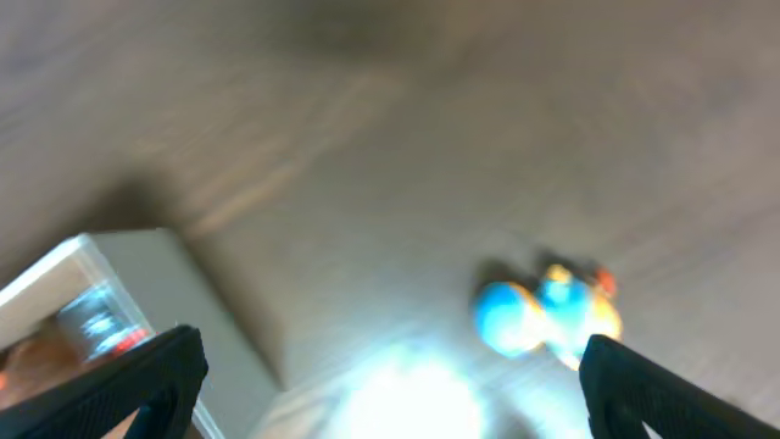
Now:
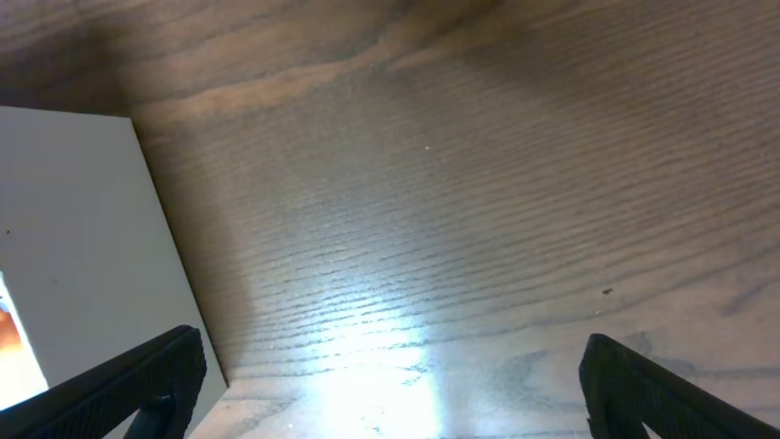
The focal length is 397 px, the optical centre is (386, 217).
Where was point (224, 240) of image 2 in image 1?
[259, 297]
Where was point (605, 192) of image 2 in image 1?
[479, 172]
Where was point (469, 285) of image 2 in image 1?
[425, 262]
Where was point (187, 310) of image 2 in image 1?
[249, 353]
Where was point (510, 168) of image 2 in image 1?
[418, 181]
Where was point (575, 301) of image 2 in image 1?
[494, 245]
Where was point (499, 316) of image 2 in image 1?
[452, 275]
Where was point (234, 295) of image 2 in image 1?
[277, 332]
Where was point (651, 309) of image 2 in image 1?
[541, 231]
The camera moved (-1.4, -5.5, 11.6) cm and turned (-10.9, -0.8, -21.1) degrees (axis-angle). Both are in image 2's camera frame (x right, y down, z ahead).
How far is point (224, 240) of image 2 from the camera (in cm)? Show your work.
Same point in image 1: (259, 297)
Lens distortion: small
Corrected for the turn = (259, 297) rotated by (10.9, 0.8, 21.1) degrees = (260, 173)
Parallax in y = 173 - 240 = -67 px
Pixels from centre = 173 - 217 = -44 px
Depth = (focal length × move down - pixels from centre × move ahead) / parallax = (397 × (-5.5) - (-44) × 11.6) / (-67) = (-2183.5 - (-510.4)) / (-67) = -1673.1 / (-67) = 25.0 cm
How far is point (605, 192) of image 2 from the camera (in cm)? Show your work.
Same point in image 1: (479, 172)
Lens distortion: small
Corrected for the turn = (479, 172) rotated by (10.9, 0.8, 21.1) degrees = (512, 134)
Parallax in x = 512 - 605 = -93 px
Pixels from centre = 512 - 386 = 126 px
Depth = (focal length × move right - pixels from centre × move ahead) / parallax = (397 × (-1.4) - 126 × 11.6) / (-93) = (-555.8 - 1461.6) / (-93) = -2017.4 / (-93) = 21.7 cm
